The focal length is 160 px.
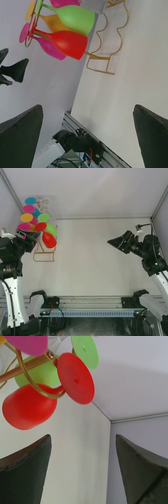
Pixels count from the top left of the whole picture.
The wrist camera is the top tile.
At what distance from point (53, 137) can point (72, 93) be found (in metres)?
0.372

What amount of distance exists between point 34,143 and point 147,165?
85mm

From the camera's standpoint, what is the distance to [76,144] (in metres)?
0.616

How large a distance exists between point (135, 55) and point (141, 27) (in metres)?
0.102

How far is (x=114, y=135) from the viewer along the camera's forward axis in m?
0.572

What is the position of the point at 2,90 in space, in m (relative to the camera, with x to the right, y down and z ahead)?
(-0.391, 0.030, 0.790)

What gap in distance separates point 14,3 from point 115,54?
0.506m

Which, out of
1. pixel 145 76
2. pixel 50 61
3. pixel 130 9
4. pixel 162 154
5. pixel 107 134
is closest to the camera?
pixel 162 154

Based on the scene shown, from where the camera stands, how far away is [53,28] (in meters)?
0.588

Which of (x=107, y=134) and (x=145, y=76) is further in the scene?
(x=107, y=134)

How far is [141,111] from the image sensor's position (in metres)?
0.126

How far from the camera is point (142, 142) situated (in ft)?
0.396

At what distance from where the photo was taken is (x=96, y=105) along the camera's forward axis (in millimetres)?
710

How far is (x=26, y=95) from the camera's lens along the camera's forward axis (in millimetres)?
844

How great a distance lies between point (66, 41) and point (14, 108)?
50.8 centimetres

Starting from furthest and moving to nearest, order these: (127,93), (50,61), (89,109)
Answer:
(50,61)
(89,109)
(127,93)

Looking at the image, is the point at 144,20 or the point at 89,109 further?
the point at 89,109

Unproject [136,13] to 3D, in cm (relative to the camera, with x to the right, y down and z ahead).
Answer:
(19.9, -27.1, 62.0)

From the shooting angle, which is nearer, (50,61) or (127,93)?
(127,93)

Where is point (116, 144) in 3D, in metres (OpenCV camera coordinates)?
(0.113, 0.210, 0.554)

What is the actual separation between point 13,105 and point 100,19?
0.627 meters

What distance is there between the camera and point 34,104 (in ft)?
2.857

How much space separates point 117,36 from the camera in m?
0.690
